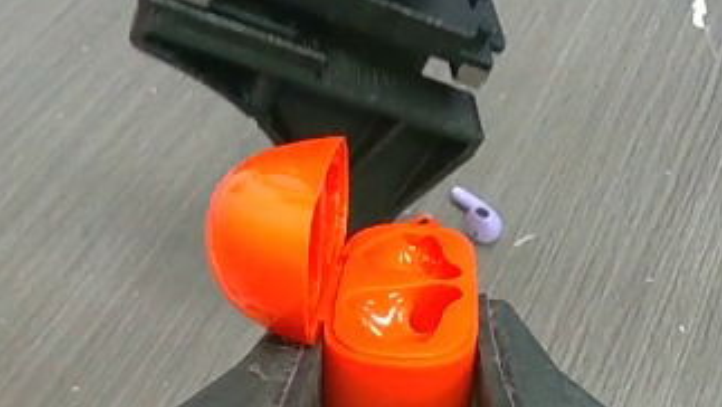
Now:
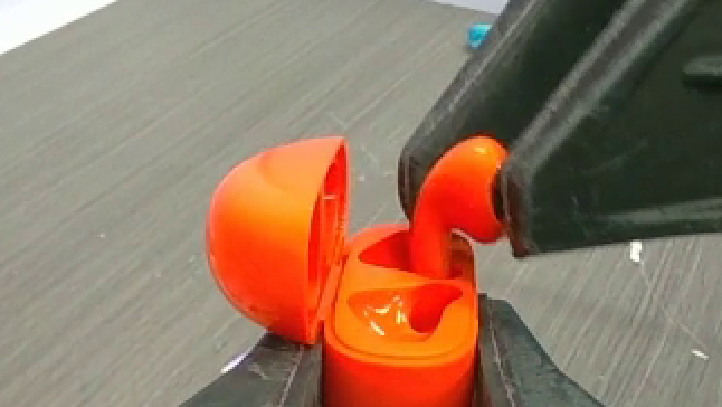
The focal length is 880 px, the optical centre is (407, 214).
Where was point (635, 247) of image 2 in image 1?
[699, 9]
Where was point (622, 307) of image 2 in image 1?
[687, 85]
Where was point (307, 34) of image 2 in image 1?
out of view
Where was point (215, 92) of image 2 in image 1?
out of view
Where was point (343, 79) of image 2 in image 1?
out of view
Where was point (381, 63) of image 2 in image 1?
out of view
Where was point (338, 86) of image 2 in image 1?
out of view
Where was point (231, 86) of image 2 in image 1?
out of view
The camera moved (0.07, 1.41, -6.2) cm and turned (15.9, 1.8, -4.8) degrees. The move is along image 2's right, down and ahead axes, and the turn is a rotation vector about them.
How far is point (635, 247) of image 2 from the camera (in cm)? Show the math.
Match in image 1: (699, 9)
Lens distortion: small
Corrected for the turn = (699, 9) rotated by (-15.9, -1.8, 4.8) degrees = (668, 280)
Parallax in x = 668 − 635 = 33 px
Pixels from centre = 668 − 407 = 261 px
Depth = (focal length × move right − pixels from centre × move ahead) / parallax = (880 × 0.07 − 261 × (-6.2)) / 33 = (61.6 − (-1618.2)) / 33 = 1679.8 / 33 = 50.9 cm
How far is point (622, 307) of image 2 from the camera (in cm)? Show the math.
Match in image 1: (687, 85)
Lens distortion: small
Corrected for the turn = (687, 85) rotated by (-15.9, -1.8, 4.8) degrees = (657, 353)
Parallax in y = 353 − 307 = 46 px
Pixels from centre = 353 − 214 = 139 px
Depth = (focal length × move down − pixels from centre × move ahead) / parallax = (880 × 1.41 − 139 × (-6.2)) / 46 = (1240.8 − (-861.8)) / 46 = 2102.6 / 46 = 45.7 cm
